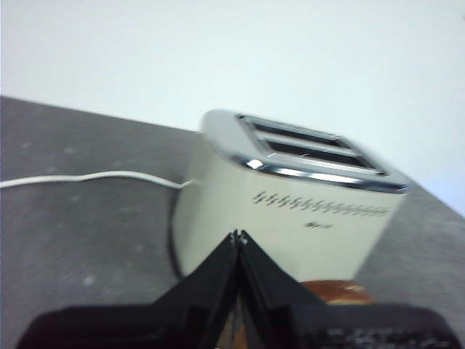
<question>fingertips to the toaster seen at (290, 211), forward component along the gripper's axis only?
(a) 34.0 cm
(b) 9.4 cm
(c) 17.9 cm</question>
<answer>c</answer>
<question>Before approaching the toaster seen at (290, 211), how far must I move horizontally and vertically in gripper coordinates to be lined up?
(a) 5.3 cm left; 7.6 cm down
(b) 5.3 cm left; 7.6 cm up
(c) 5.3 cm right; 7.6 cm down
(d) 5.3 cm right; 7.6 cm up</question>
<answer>c</answer>
